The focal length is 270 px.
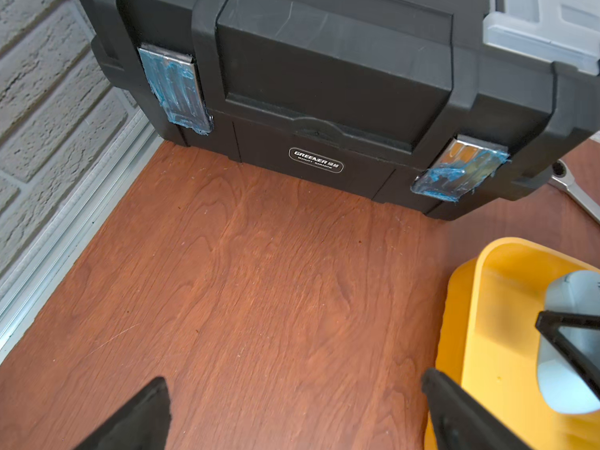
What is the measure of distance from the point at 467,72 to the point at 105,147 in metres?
0.428

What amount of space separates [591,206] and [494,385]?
28.5 centimetres

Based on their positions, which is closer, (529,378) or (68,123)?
(529,378)

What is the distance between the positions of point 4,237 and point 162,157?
0.604ft

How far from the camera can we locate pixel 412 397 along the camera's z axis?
274 mm

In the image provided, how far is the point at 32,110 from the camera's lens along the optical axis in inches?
10.73

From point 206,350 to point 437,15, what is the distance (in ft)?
1.103

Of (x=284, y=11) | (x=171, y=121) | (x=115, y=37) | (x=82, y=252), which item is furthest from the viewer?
(x=82, y=252)

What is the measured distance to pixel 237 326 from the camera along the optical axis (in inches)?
11.19

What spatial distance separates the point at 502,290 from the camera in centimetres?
31.2

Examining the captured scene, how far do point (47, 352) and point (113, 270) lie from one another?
3.51 inches

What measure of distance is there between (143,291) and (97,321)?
0.050 m

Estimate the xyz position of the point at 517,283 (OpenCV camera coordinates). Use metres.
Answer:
(0.261, 0.066, 0.314)

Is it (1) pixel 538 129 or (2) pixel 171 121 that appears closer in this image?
(1) pixel 538 129

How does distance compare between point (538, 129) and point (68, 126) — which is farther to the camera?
point (68, 126)

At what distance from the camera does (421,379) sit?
0.918 feet

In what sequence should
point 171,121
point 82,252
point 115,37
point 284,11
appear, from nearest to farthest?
1. point 284,11
2. point 115,37
3. point 171,121
4. point 82,252

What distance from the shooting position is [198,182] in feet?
1.092

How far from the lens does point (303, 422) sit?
0.261 m

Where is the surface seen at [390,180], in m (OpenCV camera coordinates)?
(0.097, -0.045, 0.284)

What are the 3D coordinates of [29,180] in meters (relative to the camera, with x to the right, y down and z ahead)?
(-0.300, -0.046, 0.298)

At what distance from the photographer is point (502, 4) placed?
196mm

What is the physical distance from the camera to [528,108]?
183 mm
